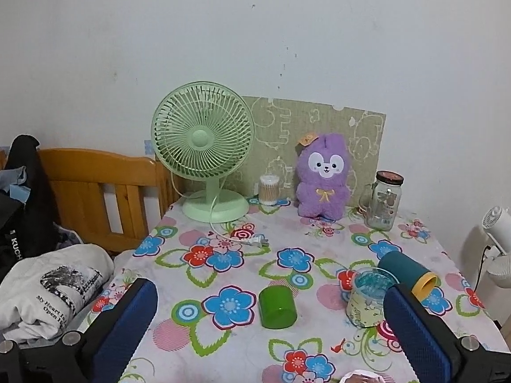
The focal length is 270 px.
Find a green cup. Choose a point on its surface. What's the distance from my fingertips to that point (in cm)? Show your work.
Where the fingertips would meet: at (267, 274), depth: about 13.1 cm
Green cup: at (277, 307), depth: about 35.4 cm
Ahead = object depth - fingertip depth = 35.4 - 13.1 = 22.3 cm
Right of the fingertips: about 1.3 cm
Down from the fingertips: about 10.7 cm
Straight-line distance = sqrt(ahead^2 + right^2 + down^2) = sqrt(22.3^2 + 1.3^2 + 10.7^2) = 24.8 cm
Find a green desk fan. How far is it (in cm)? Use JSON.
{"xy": [206, 155], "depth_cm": 54.3}
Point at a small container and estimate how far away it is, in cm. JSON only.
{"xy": [269, 189], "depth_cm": 74.3}
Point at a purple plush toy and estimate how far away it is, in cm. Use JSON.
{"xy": [324, 177], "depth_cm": 67.0}
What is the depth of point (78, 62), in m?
0.639
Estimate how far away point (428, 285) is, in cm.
43.5
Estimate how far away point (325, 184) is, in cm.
67.1
